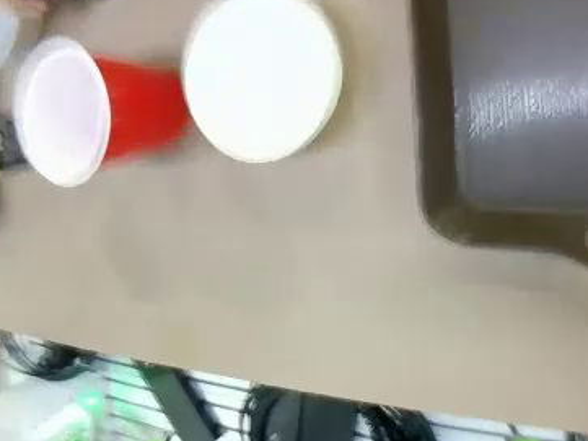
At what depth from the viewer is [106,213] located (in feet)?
1.74

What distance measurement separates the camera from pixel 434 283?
1.276 ft

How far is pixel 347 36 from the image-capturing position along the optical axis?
0.39 metres

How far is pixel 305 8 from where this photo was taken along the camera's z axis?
0.37m

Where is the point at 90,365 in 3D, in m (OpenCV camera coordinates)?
(-0.295, 0.202, 0.795)

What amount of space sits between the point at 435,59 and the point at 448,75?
15 millimetres

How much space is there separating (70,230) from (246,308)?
0.709ft

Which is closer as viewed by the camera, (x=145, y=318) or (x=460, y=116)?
(x=460, y=116)

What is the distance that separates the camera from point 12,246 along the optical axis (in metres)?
0.62

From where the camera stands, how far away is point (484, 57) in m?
0.34

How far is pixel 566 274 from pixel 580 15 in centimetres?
16.1

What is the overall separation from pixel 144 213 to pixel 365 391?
0.795 ft

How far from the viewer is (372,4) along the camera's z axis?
1.232 feet

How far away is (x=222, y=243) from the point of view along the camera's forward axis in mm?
470

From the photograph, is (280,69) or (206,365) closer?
(280,69)

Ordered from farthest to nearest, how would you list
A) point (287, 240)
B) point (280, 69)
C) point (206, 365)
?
point (206, 365) > point (287, 240) > point (280, 69)

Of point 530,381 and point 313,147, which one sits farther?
point 313,147

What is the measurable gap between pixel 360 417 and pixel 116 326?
27.0cm

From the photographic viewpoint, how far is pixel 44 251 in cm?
59.1

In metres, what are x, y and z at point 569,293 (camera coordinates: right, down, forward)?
(0.174, 0.044, 0.344)

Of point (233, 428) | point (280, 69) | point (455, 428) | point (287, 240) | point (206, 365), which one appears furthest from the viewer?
point (233, 428)

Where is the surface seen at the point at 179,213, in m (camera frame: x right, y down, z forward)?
(-0.095, -0.006, 0.487)

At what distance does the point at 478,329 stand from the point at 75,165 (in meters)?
0.30
